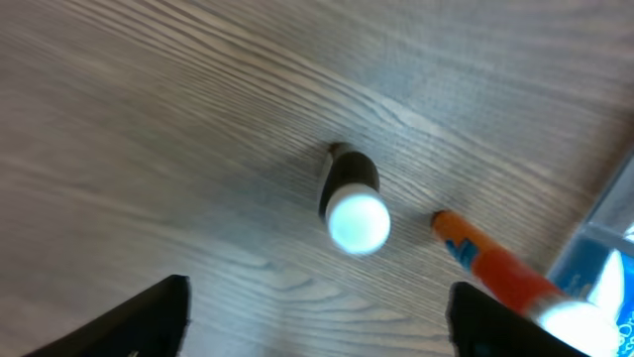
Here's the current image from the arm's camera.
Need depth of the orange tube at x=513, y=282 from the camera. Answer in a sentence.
Looking through the camera, the orange tube at x=513, y=282 is about 164 millimetres away.
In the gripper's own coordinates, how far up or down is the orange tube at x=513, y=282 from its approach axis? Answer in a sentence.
In gripper coordinates, the vertical correction needed to align with the orange tube at x=513, y=282 is 47 millimetres down.
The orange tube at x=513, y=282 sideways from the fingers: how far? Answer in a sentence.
Relative to the jaws, the side-to-side position of the orange tube at x=513, y=282 is 101 millimetres to the right.
